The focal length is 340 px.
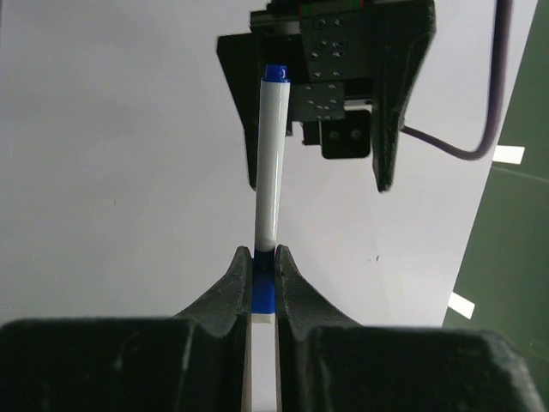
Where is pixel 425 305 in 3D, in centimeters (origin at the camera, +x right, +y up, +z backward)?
(35.5, -22.7, -78.7)

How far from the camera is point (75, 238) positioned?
0.56 m

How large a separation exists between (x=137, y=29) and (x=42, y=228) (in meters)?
0.35

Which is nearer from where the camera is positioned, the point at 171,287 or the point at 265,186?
the point at 265,186

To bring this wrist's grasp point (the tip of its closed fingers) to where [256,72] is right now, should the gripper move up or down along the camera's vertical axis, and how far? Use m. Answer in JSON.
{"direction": "up", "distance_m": 0.086}

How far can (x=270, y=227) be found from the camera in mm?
135

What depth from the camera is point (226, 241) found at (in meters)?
0.63

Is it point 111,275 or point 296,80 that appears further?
point 111,275

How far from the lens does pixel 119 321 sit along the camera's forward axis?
34mm

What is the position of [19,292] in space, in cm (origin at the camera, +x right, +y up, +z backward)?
(-42.1, -13.8, -54.8)

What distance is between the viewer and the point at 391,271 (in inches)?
29.21

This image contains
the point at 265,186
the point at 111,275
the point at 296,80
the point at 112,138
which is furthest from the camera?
the point at 111,275

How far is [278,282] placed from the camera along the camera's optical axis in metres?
0.10

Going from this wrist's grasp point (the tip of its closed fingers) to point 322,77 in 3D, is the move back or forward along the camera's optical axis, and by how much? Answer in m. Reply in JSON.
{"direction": "forward", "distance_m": 0.050}

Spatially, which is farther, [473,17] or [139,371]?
[473,17]

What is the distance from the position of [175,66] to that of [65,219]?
308 mm

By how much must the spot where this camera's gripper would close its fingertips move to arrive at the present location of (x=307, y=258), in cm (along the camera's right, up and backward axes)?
(7.1, -8.0, -53.1)

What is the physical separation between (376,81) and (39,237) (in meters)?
0.59

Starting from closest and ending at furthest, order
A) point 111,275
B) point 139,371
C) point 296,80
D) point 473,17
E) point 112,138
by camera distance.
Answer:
point 139,371 < point 296,80 < point 112,138 < point 111,275 < point 473,17

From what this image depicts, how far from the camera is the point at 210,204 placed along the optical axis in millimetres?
606

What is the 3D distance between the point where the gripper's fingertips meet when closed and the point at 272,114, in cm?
6.1

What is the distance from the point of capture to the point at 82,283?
572 millimetres

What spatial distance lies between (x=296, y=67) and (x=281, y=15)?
3.4cm

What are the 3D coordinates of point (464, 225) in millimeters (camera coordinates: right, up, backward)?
(441, -38, -773)

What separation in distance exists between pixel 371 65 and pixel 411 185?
1.900ft

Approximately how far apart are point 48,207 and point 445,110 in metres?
0.77

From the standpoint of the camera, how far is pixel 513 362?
0.04 metres
